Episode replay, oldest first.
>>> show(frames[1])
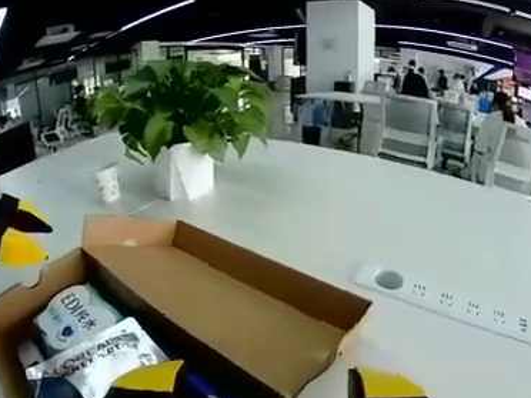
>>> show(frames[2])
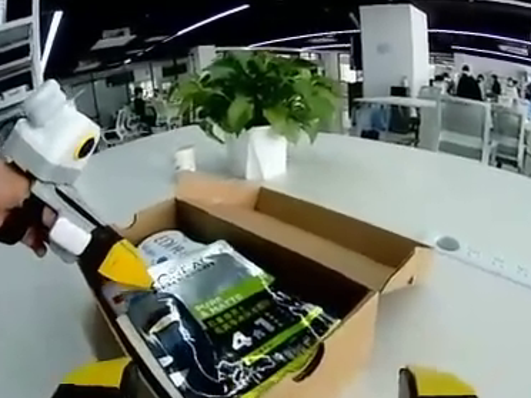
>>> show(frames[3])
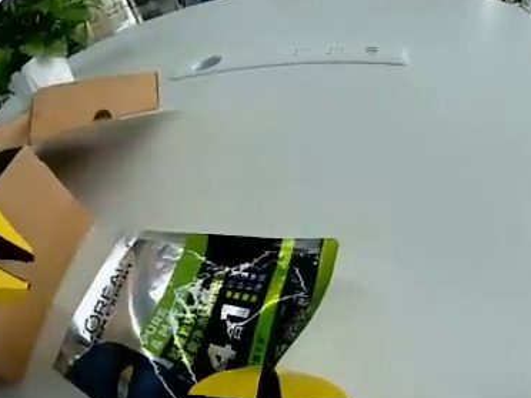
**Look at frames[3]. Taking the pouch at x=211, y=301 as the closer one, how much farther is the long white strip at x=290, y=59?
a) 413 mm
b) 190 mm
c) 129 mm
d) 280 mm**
b

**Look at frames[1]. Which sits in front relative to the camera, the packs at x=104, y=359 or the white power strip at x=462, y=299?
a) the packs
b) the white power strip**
a

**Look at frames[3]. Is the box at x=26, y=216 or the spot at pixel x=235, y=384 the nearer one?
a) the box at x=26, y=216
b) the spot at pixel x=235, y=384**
b

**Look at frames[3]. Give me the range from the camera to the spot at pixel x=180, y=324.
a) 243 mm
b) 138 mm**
b

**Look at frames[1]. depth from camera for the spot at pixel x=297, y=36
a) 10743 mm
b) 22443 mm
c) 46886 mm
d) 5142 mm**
d

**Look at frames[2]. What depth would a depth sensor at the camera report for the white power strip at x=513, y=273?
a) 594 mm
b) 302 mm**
b

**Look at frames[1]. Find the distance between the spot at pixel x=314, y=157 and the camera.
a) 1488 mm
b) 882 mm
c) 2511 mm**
b

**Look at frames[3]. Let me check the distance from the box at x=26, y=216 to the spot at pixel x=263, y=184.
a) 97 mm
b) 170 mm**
b

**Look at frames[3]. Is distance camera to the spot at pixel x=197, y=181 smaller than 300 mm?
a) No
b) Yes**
b

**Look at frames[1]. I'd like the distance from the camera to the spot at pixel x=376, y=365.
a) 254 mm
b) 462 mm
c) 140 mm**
a

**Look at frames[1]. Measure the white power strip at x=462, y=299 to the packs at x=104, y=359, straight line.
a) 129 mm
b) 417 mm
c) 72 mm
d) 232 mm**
b

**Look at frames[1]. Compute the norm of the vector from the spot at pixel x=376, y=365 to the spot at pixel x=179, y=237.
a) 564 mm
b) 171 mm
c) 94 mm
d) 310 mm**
d

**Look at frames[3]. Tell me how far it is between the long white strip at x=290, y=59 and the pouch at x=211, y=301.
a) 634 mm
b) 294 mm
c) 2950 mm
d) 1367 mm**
b

